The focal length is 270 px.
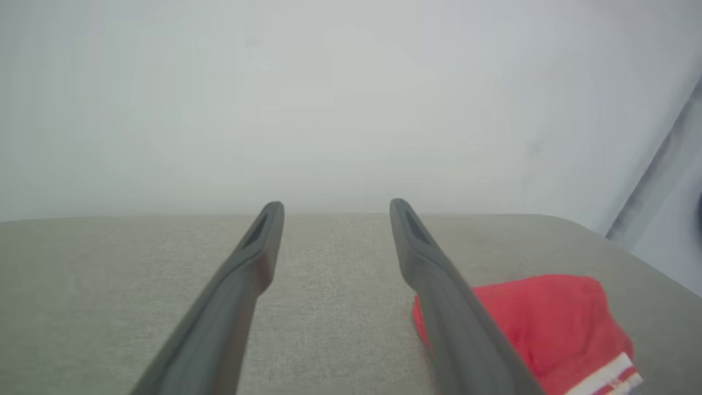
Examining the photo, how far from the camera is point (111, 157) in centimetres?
49.1

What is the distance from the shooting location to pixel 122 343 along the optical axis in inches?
8.31

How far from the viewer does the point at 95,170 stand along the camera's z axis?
492mm

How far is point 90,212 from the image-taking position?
521 mm

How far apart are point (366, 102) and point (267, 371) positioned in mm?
491

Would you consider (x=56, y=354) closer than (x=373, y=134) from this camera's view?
Yes

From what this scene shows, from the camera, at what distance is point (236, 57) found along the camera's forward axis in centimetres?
47.4

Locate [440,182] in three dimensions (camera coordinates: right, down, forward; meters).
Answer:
(0.236, -0.015, 0.694)

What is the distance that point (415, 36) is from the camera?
1.750ft

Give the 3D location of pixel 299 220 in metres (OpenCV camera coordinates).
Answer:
(-0.078, 0.050, 0.425)

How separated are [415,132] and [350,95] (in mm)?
176

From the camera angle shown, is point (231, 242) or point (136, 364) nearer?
point (136, 364)

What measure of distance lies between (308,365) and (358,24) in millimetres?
536

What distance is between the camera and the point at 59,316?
0.223 meters

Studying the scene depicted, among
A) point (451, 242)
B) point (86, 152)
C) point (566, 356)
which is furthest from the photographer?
point (86, 152)

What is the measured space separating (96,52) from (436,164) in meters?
0.699

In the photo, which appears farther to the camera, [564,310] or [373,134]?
[373,134]

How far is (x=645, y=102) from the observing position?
769 mm

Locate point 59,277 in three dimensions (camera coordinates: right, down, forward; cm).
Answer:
(-30.0, 9.3, 26.3)

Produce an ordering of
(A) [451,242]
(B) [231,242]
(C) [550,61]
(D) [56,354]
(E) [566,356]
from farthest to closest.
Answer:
(C) [550,61] → (A) [451,242] → (B) [231,242] → (D) [56,354] → (E) [566,356]

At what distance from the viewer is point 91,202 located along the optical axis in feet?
1.688

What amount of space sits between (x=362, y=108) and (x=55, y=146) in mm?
578

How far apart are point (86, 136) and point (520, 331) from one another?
687 mm
